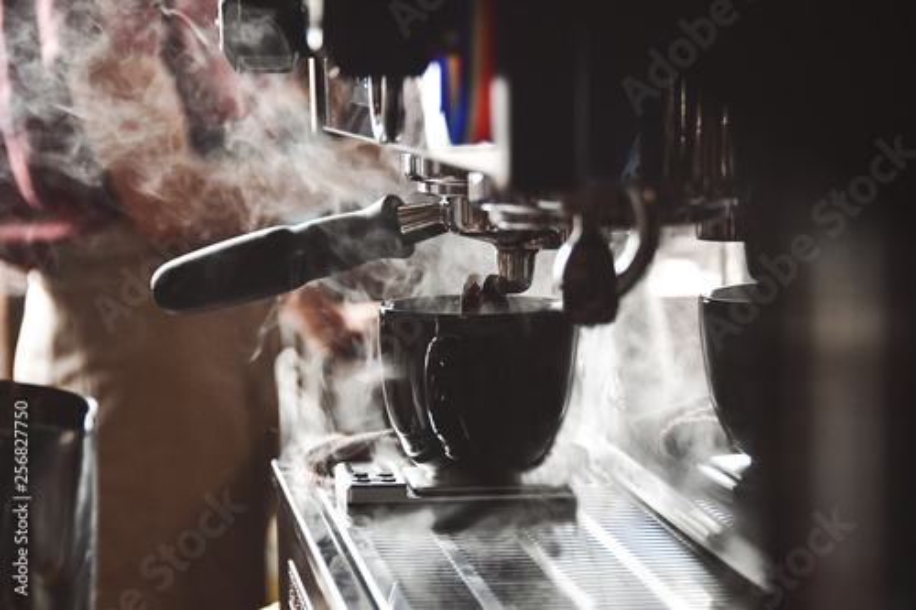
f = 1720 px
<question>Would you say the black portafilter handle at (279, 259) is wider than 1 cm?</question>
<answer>Yes</answer>
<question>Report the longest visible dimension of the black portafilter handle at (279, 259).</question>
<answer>12.0 cm</answer>
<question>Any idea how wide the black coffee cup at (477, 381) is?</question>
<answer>8.7 cm</answer>
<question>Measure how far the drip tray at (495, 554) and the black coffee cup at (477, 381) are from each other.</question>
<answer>8.1 cm</answer>
